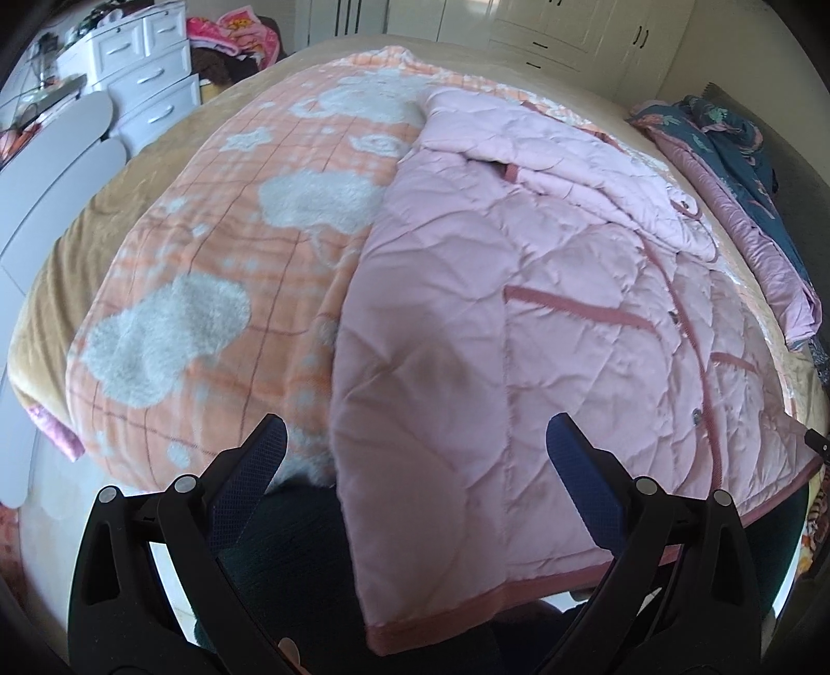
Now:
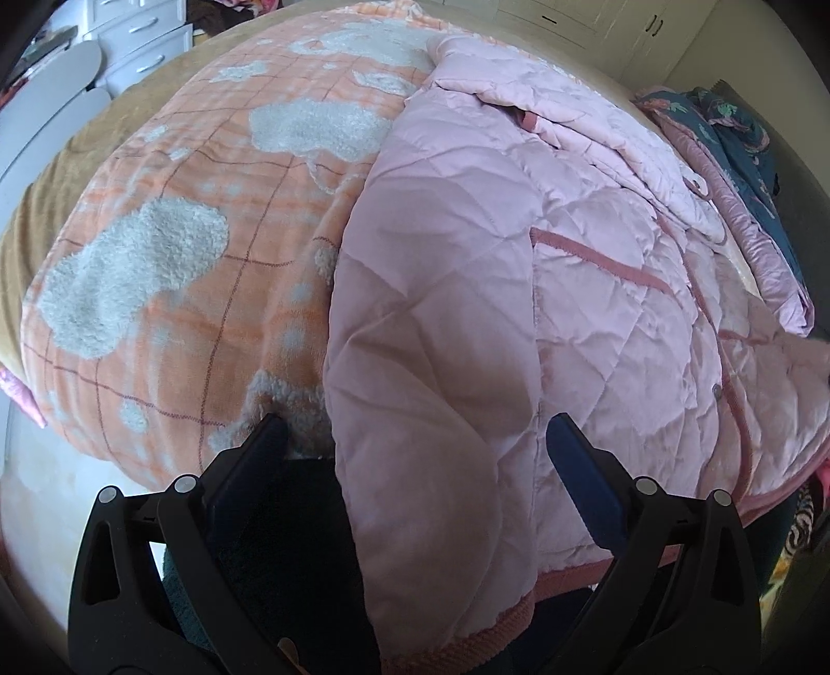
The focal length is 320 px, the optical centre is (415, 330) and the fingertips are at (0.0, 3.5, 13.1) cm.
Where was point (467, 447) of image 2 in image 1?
[440, 477]
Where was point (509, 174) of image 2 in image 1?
[485, 236]
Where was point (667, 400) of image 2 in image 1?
[637, 430]
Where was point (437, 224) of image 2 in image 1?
[416, 296]
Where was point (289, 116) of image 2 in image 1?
[293, 189]
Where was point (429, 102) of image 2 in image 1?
[416, 169]
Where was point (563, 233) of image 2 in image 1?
[535, 287]
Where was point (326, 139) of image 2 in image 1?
[327, 212]
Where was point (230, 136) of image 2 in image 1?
[244, 211]
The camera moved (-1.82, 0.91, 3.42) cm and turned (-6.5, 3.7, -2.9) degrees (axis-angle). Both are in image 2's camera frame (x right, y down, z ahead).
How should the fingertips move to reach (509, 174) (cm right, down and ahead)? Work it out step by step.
Same point in image 1: (485, 236)
Lens distortion: too large to triangulate
Estimated depth ≈ 17.7 cm
Right of the camera ≈ 5.9 cm
Down from the camera ≈ -9.8 cm
Offset = (right, down, depth) - fingertips = (5.9, -9.8, 17.7) - (0.0, 3.5, 13.1) = (5.9, -13.3, 4.6) cm
Between the fingers? no
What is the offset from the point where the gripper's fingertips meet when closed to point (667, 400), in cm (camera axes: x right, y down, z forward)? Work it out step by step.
Same point in image 1: (637, 430)
Lens distortion: too large to triangulate
Estimated depth ≈ 14.6 cm
Right of the camera ≈ 15.4 cm
Down from the camera ≈ 4.2 cm
Offset = (right, down, depth) - fingertips = (15.4, 4.2, 14.6) - (0.0, 3.5, 13.1) = (15.4, 0.7, 1.5) cm
Between the fingers? no
